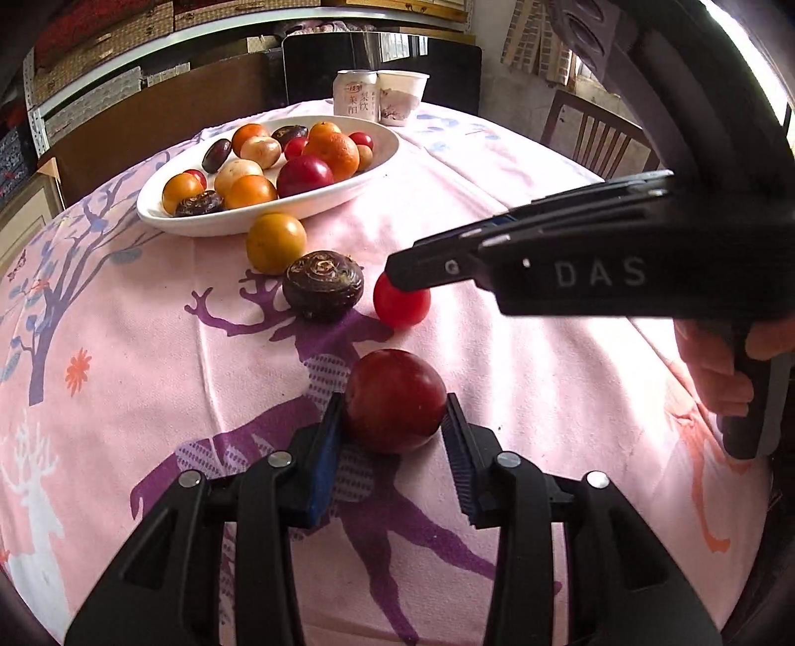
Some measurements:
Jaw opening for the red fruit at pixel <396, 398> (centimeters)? The red fruit at pixel <396, 398>: about 3.6 cm.
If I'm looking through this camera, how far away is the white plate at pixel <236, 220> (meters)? That's 0.162 m.
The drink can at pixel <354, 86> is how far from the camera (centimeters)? It's roughly 30.5 cm from the lens.
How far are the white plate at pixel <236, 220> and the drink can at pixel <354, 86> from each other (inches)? 11.5 in or so.
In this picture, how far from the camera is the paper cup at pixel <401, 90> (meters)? Around 0.328 m.
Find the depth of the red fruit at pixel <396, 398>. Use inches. It's about 3.9 in away.
